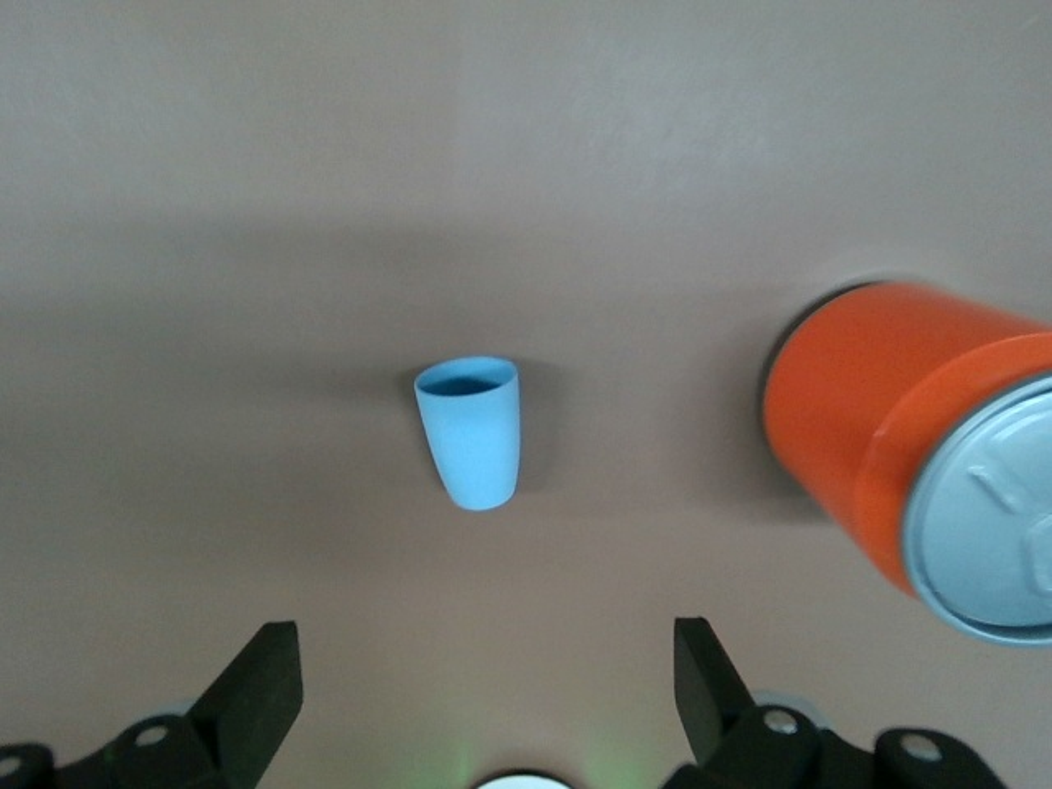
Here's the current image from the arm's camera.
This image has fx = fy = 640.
Q: Which of the grey metal lid located at (931, 479) and the small light-blue tapered cup located at (470, 433) is at the greater distance from the camera?
[A] the grey metal lid
[B] the small light-blue tapered cup
A: [B]
Q: check: width of the small light-blue tapered cup located at (470, 433) < 10 cm?
[A] No
[B] Yes
A: [B]
Q: Along its longest axis, how long is the small light-blue tapered cup located at (470, 433)?
[A] 2.8 cm
[B] 1.3 cm
[C] 5.9 cm
[D] 12.3 cm
A: [D]
